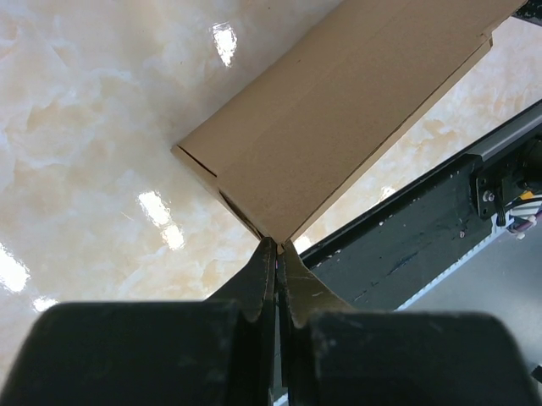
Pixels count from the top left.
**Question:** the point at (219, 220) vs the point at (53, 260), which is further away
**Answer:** point at (219, 220)

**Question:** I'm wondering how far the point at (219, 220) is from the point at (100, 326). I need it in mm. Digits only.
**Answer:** 219

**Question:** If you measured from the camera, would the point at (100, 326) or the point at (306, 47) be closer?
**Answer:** point at (100, 326)

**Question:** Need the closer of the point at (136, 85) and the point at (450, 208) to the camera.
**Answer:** point at (136, 85)

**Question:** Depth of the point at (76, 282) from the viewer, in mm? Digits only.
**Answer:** 217

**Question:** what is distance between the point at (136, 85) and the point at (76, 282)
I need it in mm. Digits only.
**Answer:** 134

